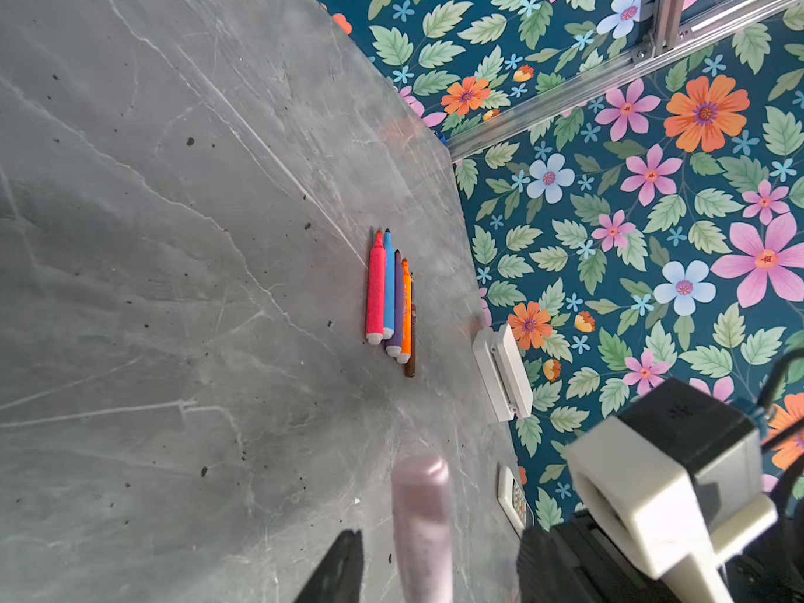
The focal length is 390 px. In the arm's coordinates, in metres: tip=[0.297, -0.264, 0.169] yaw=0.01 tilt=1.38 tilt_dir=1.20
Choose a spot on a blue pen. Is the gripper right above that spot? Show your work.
Blue pen: at (387, 241)
Going straight down, the gripper lands at: (79, 598)
Gap right in the image ≈ 0.122 m
Gap up in the image ≈ 0.314 m
Image right, in the arm's axes = (cos(yaw), sin(yaw)) = (cos(0.01), sin(0.01)) = (1.000, 0.010)
Image up, in the arm's axes = (-sin(yaw), cos(yaw)) = (-0.010, 1.000)
Move = gap right × image right + gap up × image up = 0.122 × (1.000, 0.010) + 0.314 × (-0.010, 1.000) = (0.119, 0.315) m
New position = tip + move = (0.297, -0.264) + (0.119, 0.315) = (0.416, 0.051) m
Length of the move = √(0.119² + 0.315²) = 0.337 m
Lined up (within 0.02 m)? 0.337 ≥ 0.02, so no
